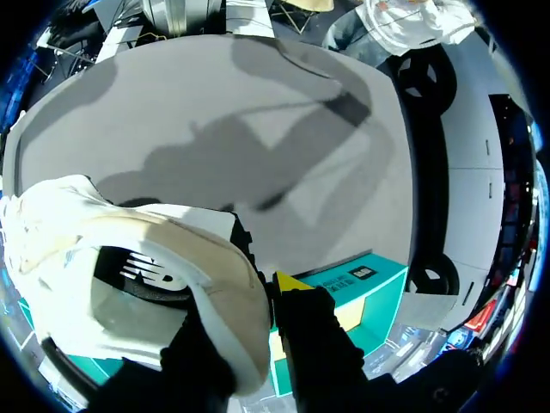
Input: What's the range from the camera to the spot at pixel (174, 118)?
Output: 287 millimetres or so.
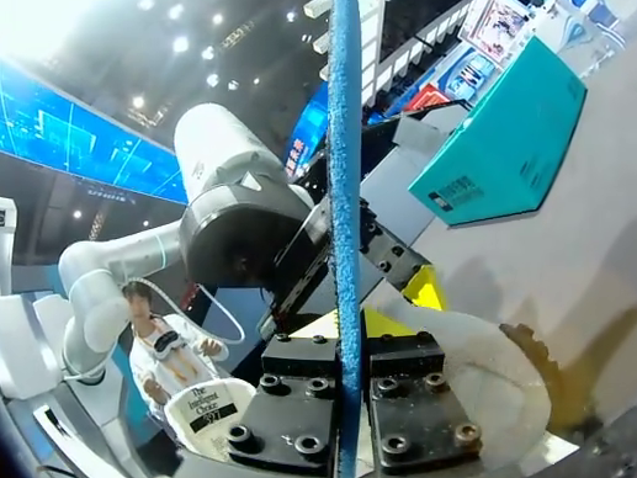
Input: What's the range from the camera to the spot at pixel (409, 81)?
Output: 6236 millimetres or so.
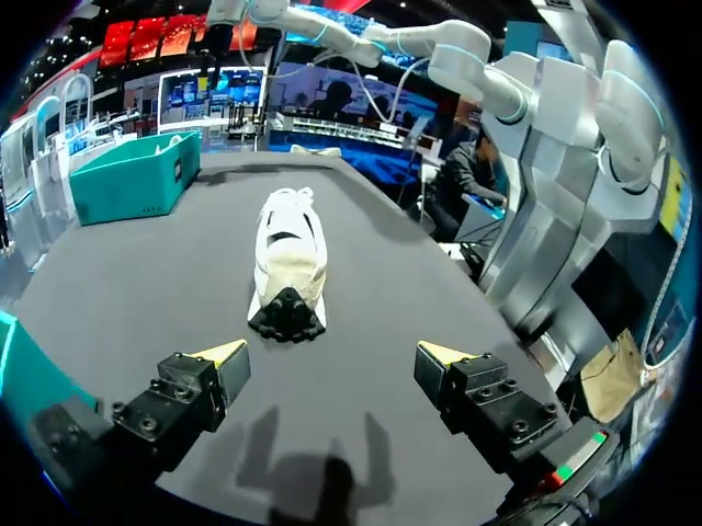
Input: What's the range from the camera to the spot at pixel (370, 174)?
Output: 2724 millimetres or so.
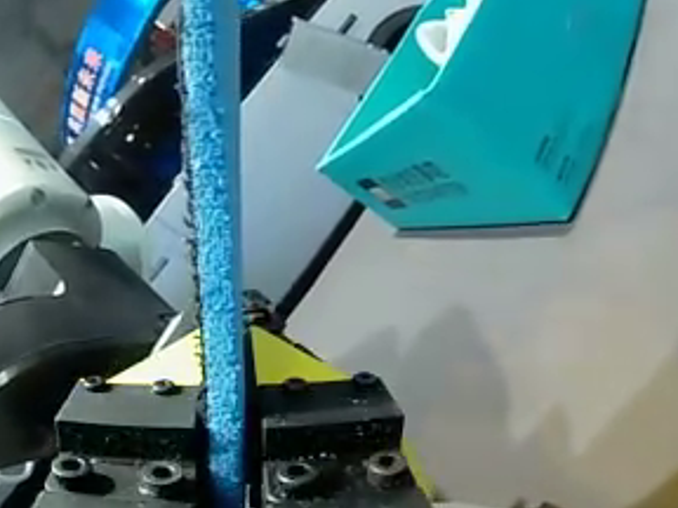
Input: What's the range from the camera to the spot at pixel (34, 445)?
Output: 143 millimetres or so.
